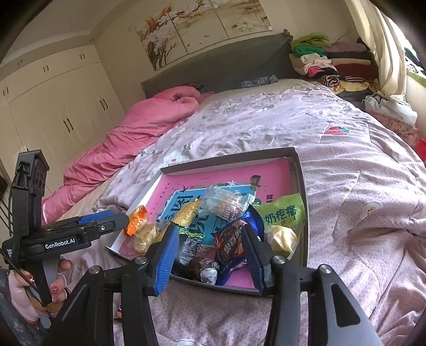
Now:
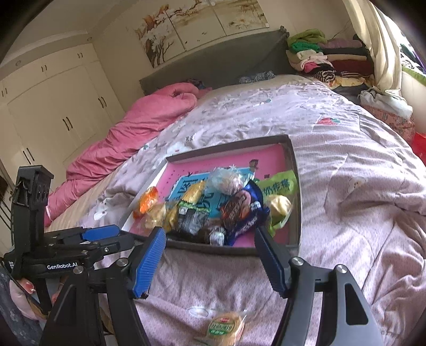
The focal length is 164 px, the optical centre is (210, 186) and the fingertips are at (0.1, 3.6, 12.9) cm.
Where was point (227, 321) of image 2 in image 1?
out of view
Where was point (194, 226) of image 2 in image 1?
[185, 255]
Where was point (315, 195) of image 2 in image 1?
[324, 223]
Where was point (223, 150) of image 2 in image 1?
[222, 163]
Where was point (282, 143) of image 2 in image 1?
[288, 157]
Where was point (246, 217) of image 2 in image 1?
[243, 254]
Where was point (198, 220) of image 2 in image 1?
[190, 248]
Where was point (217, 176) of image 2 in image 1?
[213, 198]
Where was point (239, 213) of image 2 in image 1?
[235, 248]
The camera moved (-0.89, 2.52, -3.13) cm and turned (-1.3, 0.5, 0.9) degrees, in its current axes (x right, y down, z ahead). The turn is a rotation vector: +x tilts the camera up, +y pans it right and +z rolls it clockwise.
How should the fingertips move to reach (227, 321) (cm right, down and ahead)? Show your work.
Same point in image 1: out of view, so can't triangulate
Depth ~ 11.5 cm
Right of the camera ~ 1.5 cm
Down from the camera ~ 12.8 cm
Offset = (right, down, depth) - fingertips = (1.5, 12.8, 11.5) - (0.1, 3.6, 12.9) = (1.4, 9.2, -1.4) cm
Would the fingertips close on that exact spot? no
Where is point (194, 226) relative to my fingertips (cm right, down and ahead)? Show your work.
Same point in image 1: (185, 255)
Lens distortion: too large to triangulate
Depth ~ 21.2 cm
Right of the camera ~ -2.2 cm
Down from the camera ~ 5.3 cm
Offset = (right, down, depth) - fingertips = (-2.2, 5.3, 21.2) - (0.1, 3.6, 12.9) = (-2.3, 1.7, 8.3) cm
Would the fingertips close on that exact spot? no
